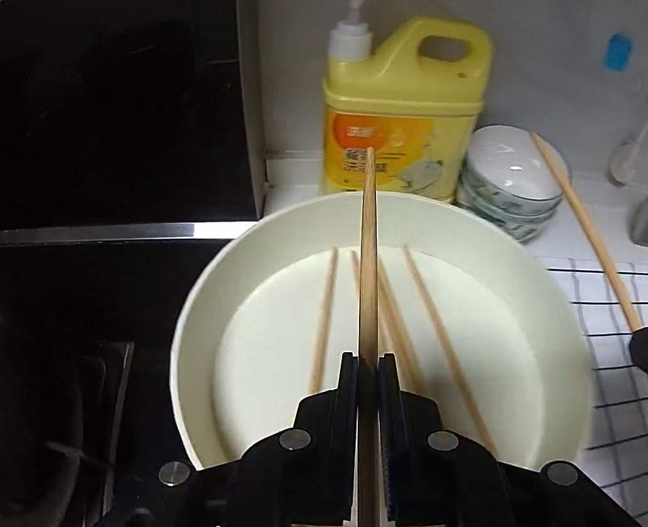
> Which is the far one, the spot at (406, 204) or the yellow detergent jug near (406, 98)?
the spot at (406, 204)
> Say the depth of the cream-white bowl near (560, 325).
approximately 26.0 cm
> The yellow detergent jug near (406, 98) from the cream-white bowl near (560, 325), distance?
approximately 22.0 cm
